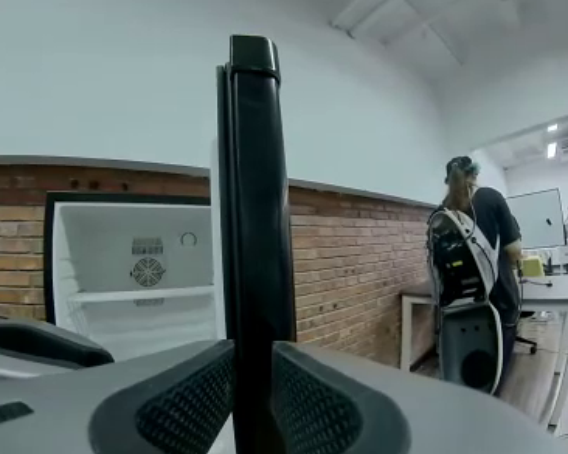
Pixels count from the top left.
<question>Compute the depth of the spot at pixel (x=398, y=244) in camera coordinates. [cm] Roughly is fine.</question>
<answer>170</answer>
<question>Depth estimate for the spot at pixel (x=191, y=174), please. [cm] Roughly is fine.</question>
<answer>86</answer>
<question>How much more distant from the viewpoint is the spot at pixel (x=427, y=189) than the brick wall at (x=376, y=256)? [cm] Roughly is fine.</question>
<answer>37</answer>
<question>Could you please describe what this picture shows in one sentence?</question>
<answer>A gripper is at the edge of an open, empty fridge door in a room with a partly brick wall, while a person wearing a cap and a large backpack-like device stands near a desk on the right.</answer>
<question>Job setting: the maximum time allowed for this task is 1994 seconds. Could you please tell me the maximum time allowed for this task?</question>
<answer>1994 seconds</answer>
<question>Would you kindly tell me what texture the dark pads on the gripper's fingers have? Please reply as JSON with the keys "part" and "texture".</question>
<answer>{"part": "gripper finger pads", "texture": "bumpy grid"}</answer>
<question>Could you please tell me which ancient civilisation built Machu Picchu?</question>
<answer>The Inca</answer>
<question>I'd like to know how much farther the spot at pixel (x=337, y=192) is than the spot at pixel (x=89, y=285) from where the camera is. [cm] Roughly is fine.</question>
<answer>91</answer>
